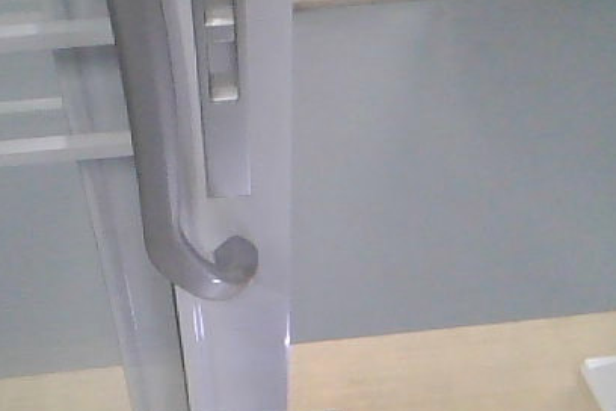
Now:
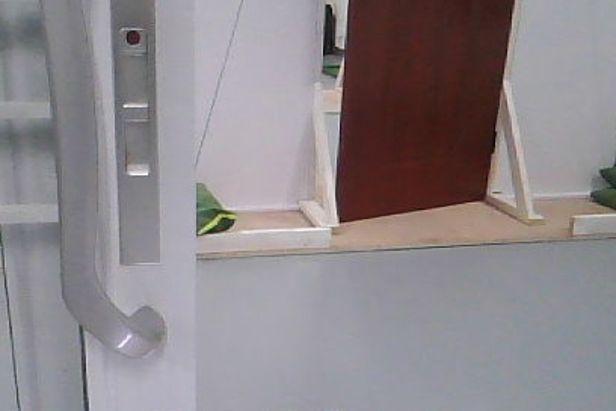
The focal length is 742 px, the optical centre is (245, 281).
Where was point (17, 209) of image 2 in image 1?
[91, 141]
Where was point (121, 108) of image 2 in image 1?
[202, 24]
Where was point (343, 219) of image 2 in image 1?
out of view
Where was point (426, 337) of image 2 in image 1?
[537, 106]
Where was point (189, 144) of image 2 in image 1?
[285, 63]
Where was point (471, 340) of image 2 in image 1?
[588, 110]
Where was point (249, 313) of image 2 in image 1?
[342, 77]
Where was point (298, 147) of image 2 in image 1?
out of view
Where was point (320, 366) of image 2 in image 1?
[416, 141]
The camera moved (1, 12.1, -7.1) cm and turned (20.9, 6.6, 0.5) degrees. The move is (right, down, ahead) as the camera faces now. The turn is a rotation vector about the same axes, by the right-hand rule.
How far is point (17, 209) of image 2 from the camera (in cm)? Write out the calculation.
Same point in image 1: (91, 141)
Lens distortion: small
With the camera's turn undone = (91, 141) rotated by (-20.9, -6.6, -0.5) degrees = (-1, 417)
Shift in y = 417 - 209 = 208 px
Pixels from centre = 417 - 281 = 136 px
Depth = (focal length × move down - pixels from centre × move ahead) / shift = (742 × 12.1 - 136 × (-7.1)) / 208 = (8978.2 - (-965.6)) / 208 = 9943.8 / 208 = 47.8 cm
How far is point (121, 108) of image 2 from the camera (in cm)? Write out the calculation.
Same point in image 1: (202, 24)
Lens distortion: small
With the camera's turn undone = (202, 24) rotated by (-20.9, -6.6, -0.5) degrees = (118, 304)
Shift in y = 304 - 108 = 196 px
Pixels from centre = 304 - 281 = 23 px
Depth = (focal length × move down - pixels from centre × move ahead) / shift = (742 × 12.1 - 23 × (-7.1)) / 196 = (8978.2 - (-163.3)) / 196 = 9141.5 / 196 = 46.6 cm
